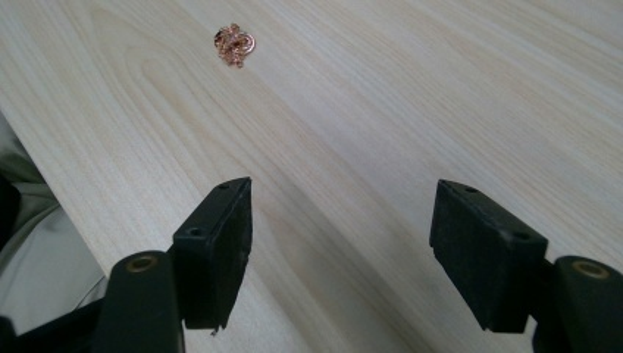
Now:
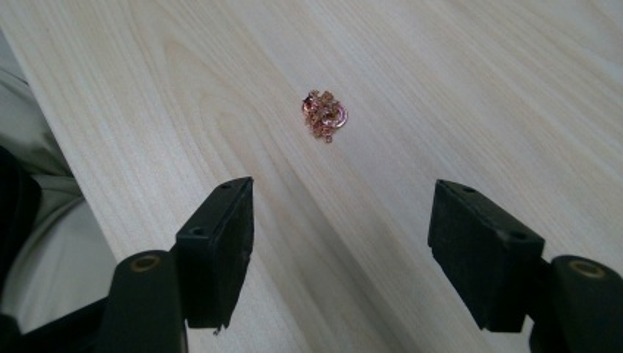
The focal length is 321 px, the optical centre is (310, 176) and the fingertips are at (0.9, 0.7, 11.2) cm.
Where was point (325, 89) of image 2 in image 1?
[233, 24]
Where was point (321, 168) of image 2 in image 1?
[238, 94]
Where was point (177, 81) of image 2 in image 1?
[104, 41]
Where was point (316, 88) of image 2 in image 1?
[226, 25]
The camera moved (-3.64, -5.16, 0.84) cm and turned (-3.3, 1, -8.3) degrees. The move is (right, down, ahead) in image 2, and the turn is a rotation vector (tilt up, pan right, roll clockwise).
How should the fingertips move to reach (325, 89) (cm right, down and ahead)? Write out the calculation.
In image 1: (233, 24)
Lens distortion: small
Without the rotation = (233, 24) rotated by (3.3, -1, 8.3) degrees = (250, -10)
Parallax in y = -10 - 89 = -99 px
Pixels from centre = -10 - 176 = -186 px
Depth = (focal length * move down - pixels from centre * move ahead) / parallax = (321 * (-5.16) - (-186) * 0.84) / (-99) = (-1656.36 - (-156.24)) / (-99) = -1500.12 / (-99) = 15.2 cm
Right of the camera = (x - centre x) * depth / focal length = (325 - 310) * 15.2 / 321 = 0.7 cm
Down from the camera = (y - centre y) * depth / focal length = (89 - 176) * 15.2 / 321 = -4.1 cm
From the fingertips = (right, down, depth) - fingertips = (0.7, -4.1, 15.2) - (0.9, 0.7, 11.2) = (-0.2, -4.8, 4.0) cm
Would the fingertips close on that exact spot? no
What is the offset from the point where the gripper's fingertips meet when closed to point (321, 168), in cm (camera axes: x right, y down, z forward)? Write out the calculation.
In image 1: (238, 94)
Lens distortion: small
Without the rotation = (238, 94) rotated by (3.3, -1, 8.3) degrees = (245, 63)
Parallax in y = 63 - 168 = -105 px
Pixels from centre = 63 - 176 = -113 px
Depth = (focal length * move down - pixels from centre * move ahead) / parallax = (321 * (-5.16) - (-113) * 0.84) / (-105) = (-1656.36 - (-94.92)) / (-105) = -1561.44 / (-105) = 14.9 cm
Right of the camera = (x - centre x) * depth / focal length = (321 - 310) * 14.9 / 321 = 0.5 cm
Down from the camera = (y - centre y) * depth / focal length = (168 - 176) * 14.9 / 321 = -0.4 cm
From the fingertips = (right, down, depth) - fingertips = (0.5, -0.4, 14.9) - (0.9, 0.7, 11.2) = (-0.4, -1.1, 3.7) cm
Would the fingertips close on that exact spot? no
